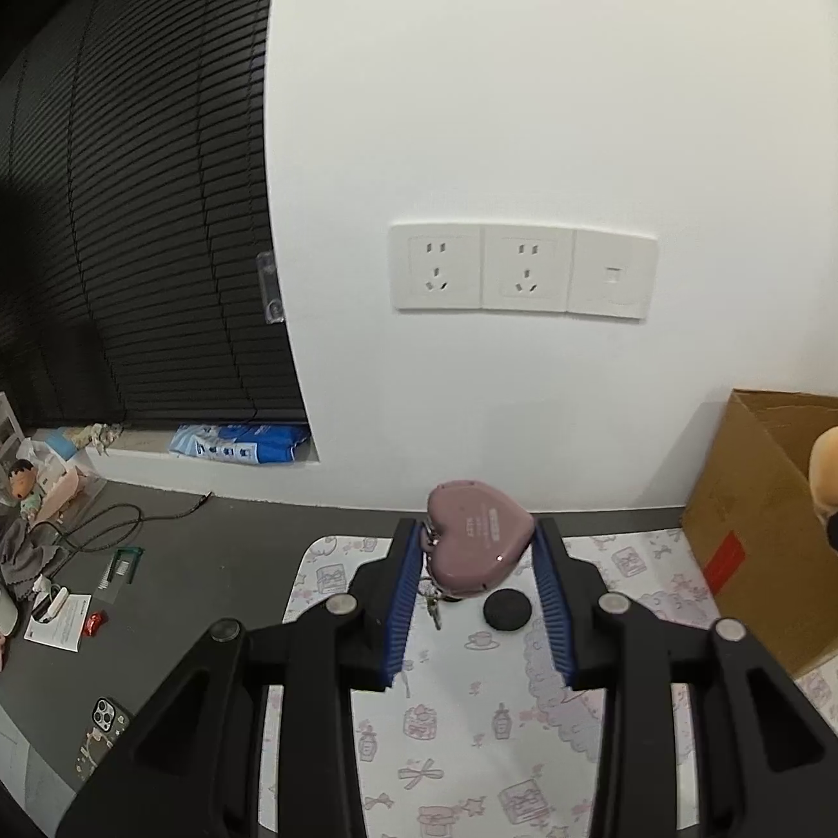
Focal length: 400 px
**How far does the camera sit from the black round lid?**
Close to 41.2 centimetres.

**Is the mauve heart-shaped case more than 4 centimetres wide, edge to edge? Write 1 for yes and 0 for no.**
0

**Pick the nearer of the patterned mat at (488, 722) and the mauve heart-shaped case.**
The mauve heart-shaped case, by the look of it.

